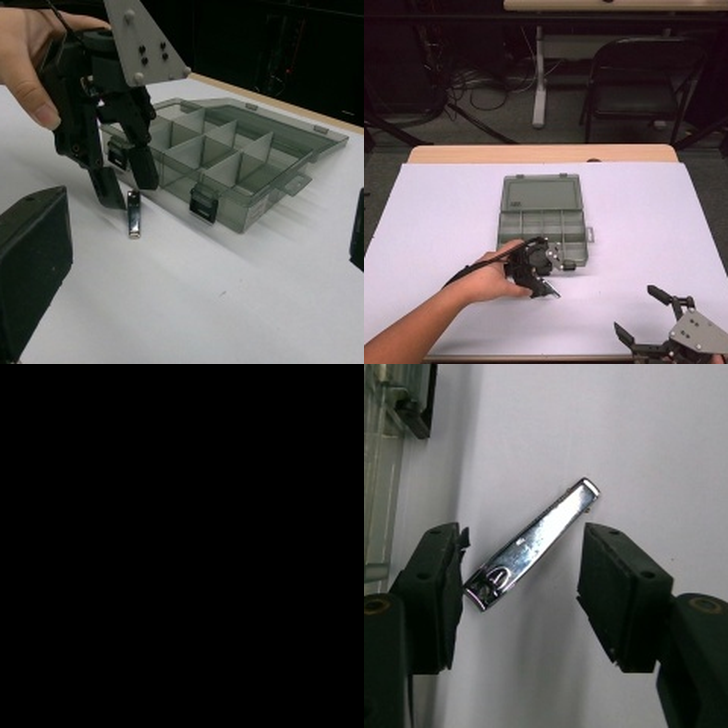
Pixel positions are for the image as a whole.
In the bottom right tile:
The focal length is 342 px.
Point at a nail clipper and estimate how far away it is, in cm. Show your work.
Location: (529, 543)
Endpoints: (472, 599), (595, 485)
Size in pixels = √((595 − 472)² + (599 − 485)²) = 168 px
Actual size ≈ 5.7 cm
Distance = focal length × actual size / size in pixels = 342 × 5.7 / 168 = 11.6 cm
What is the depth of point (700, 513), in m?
0.120
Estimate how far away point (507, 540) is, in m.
0.119
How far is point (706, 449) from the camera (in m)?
0.120
